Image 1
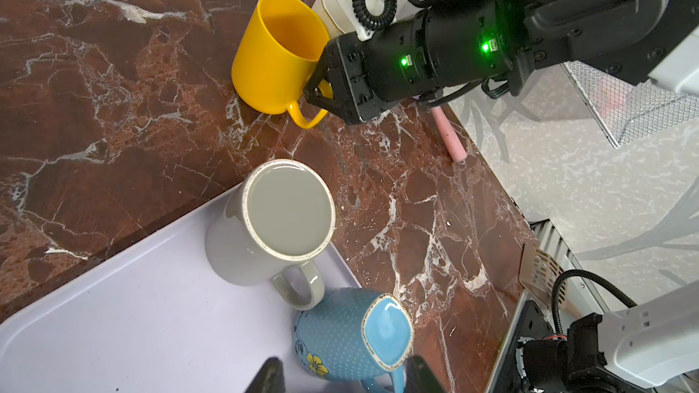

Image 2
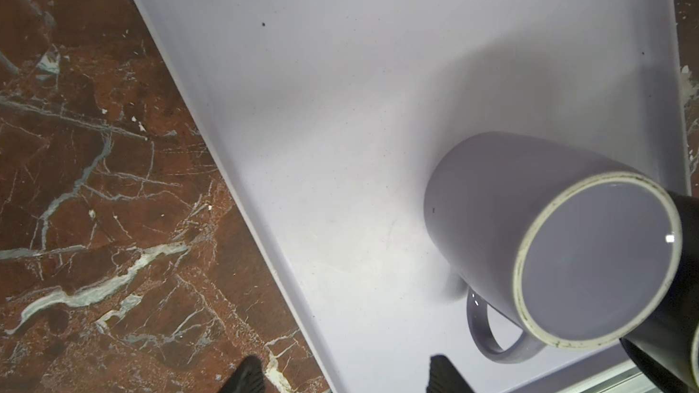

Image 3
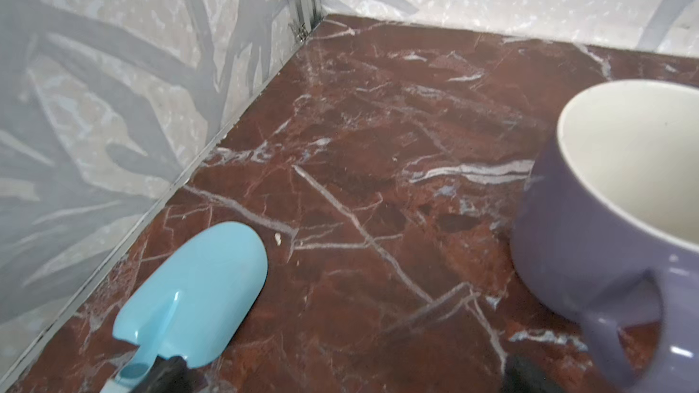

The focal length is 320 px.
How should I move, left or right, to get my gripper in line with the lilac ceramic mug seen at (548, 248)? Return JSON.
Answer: {"answer": "right"}
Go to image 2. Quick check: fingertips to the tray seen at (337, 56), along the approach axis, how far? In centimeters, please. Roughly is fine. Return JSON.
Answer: {"answer_cm": 13}
